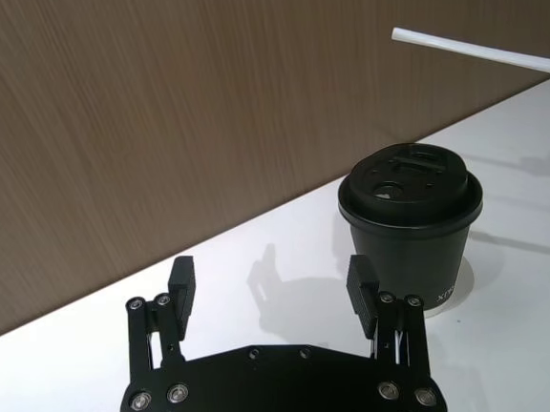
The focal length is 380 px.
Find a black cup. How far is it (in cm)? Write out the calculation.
Position in the image: (410, 198)
Edges: (339, 195), (465, 239)
Apparent size = sqrt((465 - 339)^2 + (239 - 195)^2) = 133 px
True size: about 8.0 cm
Distance from the camera = focal length * true size / apparent size = 380 * 8.0 / 133 = 22.9 cm
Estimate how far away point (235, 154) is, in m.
0.392
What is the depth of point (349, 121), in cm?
44.4
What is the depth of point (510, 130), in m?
0.477
